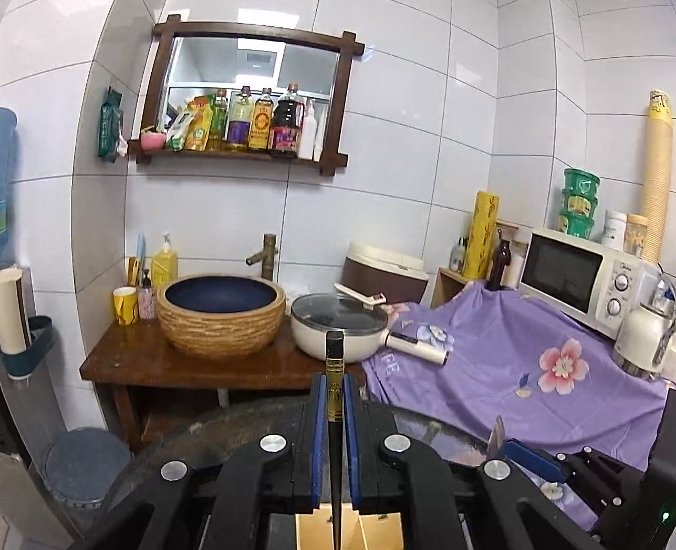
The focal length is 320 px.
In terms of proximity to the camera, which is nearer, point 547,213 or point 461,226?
point 547,213

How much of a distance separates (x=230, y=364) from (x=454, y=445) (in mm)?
587

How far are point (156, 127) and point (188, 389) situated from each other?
0.920 meters

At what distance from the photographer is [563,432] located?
588 millimetres

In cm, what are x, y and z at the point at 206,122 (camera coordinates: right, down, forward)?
(-42.0, -49.6, 89.4)

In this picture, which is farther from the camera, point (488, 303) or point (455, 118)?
point (455, 118)

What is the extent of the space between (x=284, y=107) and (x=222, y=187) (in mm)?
349

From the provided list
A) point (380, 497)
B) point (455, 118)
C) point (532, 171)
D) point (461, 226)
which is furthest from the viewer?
point (461, 226)

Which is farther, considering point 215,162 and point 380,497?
point 215,162

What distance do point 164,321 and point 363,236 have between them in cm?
79.6

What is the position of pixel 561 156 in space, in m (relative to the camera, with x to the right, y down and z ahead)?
(0.869, -0.482, 0.979)

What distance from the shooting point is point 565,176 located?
0.905 metres

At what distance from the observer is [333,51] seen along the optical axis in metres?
1.002

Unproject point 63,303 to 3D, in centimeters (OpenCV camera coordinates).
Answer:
(-72.2, 5.7, 61.6)

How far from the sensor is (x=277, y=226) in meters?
1.147

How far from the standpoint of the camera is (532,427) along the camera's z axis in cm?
65.4

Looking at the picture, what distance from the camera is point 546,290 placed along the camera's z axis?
36.55 inches

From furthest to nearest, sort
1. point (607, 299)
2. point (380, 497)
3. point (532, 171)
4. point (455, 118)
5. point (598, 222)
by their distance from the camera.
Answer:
point (455, 118), point (532, 171), point (598, 222), point (607, 299), point (380, 497)

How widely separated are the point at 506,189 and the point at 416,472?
1431 mm

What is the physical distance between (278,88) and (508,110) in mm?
995

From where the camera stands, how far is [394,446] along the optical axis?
7.2cm

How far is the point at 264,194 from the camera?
110.4cm

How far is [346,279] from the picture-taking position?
1.115 m
